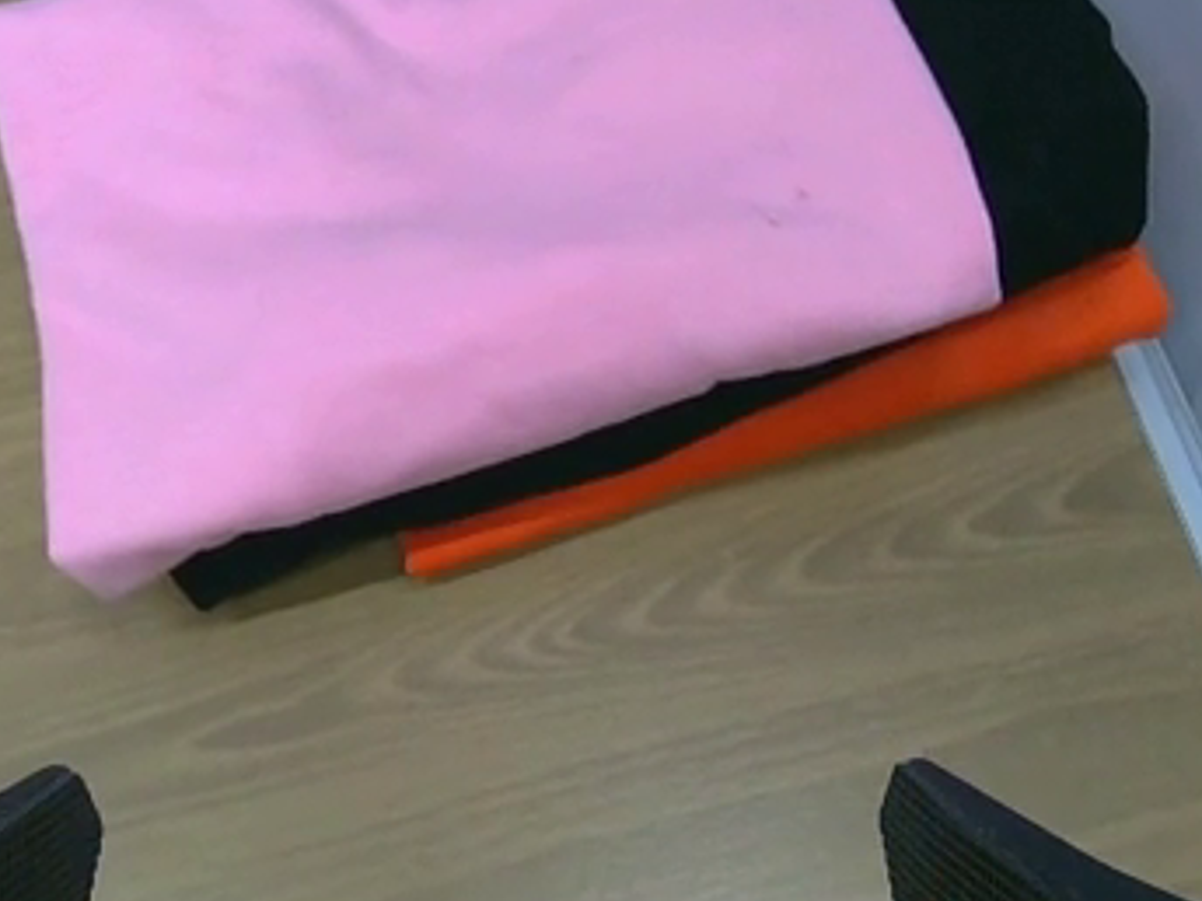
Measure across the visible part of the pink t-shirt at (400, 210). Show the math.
True span ~ 25.1 cm
Endpoints: (35, 305), (931, 73)
Apparent span = sqrt((931 - 35)**2 + (305 - 73)**2) = 926 px
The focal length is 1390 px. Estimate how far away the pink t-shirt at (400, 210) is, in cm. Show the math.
Depth = focal length * true span / apparent span = 1390 * 25.1 / 926 = 37.7 cm
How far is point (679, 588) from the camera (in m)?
0.393
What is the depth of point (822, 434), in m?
0.395
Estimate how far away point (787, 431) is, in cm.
39.1
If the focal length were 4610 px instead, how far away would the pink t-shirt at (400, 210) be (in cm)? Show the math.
Depth = focal length * true span / apparent span = 4610 * 25.1 / 926 = 125.0 cm
